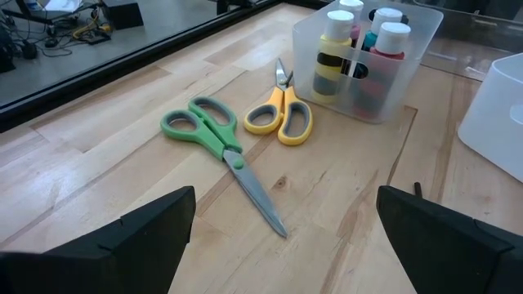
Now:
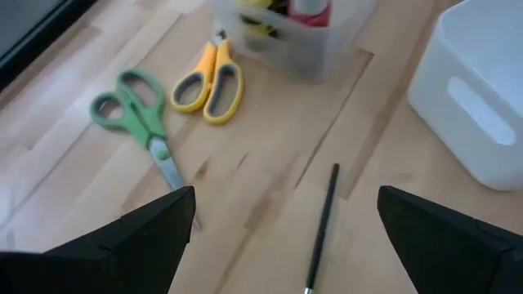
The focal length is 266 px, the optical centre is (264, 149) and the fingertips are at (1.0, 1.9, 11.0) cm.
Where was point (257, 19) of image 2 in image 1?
[338, 55]
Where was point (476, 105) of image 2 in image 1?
out of view
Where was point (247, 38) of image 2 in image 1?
[316, 80]
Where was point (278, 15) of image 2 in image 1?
[360, 50]
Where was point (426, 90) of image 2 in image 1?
[484, 123]
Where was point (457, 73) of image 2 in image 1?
[520, 99]
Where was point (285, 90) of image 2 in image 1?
[349, 126]
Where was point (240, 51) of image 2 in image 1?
[304, 96]
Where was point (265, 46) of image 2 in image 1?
[333, 87]
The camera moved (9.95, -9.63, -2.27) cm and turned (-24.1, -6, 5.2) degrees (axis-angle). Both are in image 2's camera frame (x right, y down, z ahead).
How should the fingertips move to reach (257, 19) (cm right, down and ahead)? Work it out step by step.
In image 1: (338, 55)
Lens distortion: small
Without the rotation = (338, 55) rotated by (24.1, 6, -5.2) degrees = (380, -124)
Shift in y = -124 − 19 = -143 px
Pixels from centre = -124 − 149 = -273 px
Depth = (focal length × move down − pixels from centre × move ahead) ÷ shift = (266 × (-9.63) − (-273) × (-2.27)) ÷ (-143) = (-2561.58 − 619.71) ÷ (-143) = -3181.29 ÷ (-143) = 22.2 cm
Right of the camera ≈ -0.6 cm
Down from the camera ≈ -11.0 cm
Offset = (right, down, depth) − fingertips = (-0.6, -11.0, 22.2) − (1.0, 1.9, 11.0) = (-1.6, -12.9, 11.2) cm
Would the fingertips close on that exact spot? no
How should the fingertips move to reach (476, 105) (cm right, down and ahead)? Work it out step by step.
In image 1: out of view, so can't triangulate
Depth ≈ 18.3 cm
Right of the camera ≈ 14.8 cm
Down from the camera ≈ -3.1 cm
Offset = (right, down, depth) − fingertips = (14.8, -3.1, 18.3) − (1.0, 1.9, 11.0) = (13.8, -5.0, 7.3) cm
Would the fingertips close on that exact spot? no
